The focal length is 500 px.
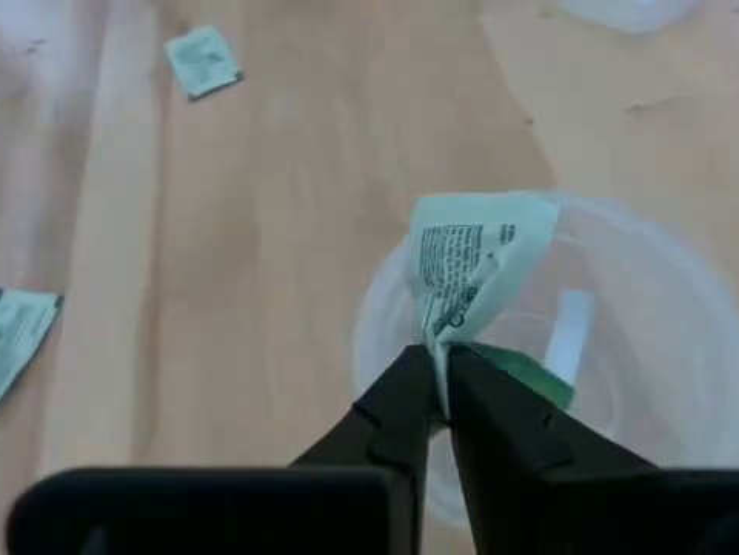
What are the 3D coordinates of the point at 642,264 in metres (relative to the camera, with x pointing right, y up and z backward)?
(0.113, 0.005, -0.200)

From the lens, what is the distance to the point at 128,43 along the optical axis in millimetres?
330

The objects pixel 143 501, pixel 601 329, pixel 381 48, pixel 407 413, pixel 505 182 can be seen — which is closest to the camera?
pixel 143 501

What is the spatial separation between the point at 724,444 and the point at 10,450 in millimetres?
269

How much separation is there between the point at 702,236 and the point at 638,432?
9.0cm

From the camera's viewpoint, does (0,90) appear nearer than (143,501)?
No

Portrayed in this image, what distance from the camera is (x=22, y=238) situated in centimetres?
25.9

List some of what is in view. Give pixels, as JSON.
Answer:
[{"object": "round clear cup", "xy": [631, 384]}]

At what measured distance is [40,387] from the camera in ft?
0.71

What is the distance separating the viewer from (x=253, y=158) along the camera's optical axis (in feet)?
0.86

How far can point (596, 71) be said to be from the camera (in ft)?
0.84

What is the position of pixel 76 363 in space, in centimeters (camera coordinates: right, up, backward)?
(-12.7, -3.7, -21.9)

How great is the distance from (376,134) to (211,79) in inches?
4.52

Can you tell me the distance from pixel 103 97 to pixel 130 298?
0.486ft

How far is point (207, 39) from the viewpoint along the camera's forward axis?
32.0 centimetres

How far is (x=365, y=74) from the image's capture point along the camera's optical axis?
11.07 inches

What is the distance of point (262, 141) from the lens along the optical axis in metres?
0.27

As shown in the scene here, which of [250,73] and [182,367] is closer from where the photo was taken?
[182,367]
